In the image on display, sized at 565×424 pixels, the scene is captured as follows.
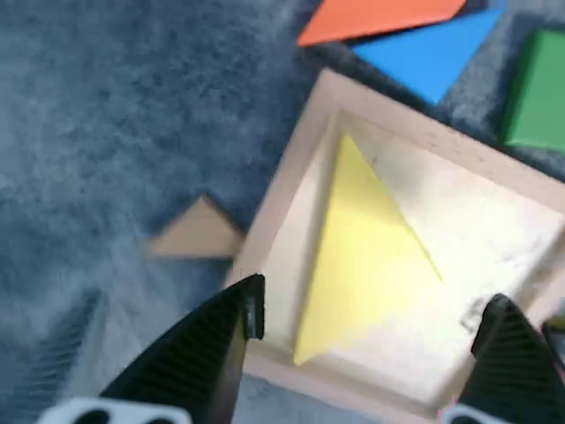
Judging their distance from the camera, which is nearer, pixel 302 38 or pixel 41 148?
pixel 302 38

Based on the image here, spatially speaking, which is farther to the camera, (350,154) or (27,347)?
(27,347)

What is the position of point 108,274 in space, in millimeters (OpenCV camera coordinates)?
(-79, 27, 171)

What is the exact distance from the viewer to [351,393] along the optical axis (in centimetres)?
17.2

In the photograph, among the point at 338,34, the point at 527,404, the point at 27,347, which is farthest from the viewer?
the point at 27,347

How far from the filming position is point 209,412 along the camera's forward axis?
0.078 metres

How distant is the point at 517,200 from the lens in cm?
14.5

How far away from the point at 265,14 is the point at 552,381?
131 millimetres

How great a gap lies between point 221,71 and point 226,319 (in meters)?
0.087

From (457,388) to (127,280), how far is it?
15.1 centimetres

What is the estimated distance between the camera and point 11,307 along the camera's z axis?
0.180 meters

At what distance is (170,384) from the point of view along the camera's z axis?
8.1cm

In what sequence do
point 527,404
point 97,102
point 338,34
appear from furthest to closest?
point 97,102 → point 338,34 → point 527,404

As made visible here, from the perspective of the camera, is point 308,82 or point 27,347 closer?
point 308,82

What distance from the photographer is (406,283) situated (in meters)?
0.153

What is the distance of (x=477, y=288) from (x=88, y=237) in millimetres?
159

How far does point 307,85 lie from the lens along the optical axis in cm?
14.1

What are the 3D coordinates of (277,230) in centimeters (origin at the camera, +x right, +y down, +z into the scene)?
(-0.6, 0.7, 14.7)

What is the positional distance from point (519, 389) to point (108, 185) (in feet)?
0.490

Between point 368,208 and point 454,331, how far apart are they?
0.223 feet

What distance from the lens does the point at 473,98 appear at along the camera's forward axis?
0.138 metres

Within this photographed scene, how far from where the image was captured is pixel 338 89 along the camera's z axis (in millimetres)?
128

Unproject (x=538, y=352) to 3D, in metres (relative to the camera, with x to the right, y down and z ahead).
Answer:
(0.057, 0.032, 0.092)
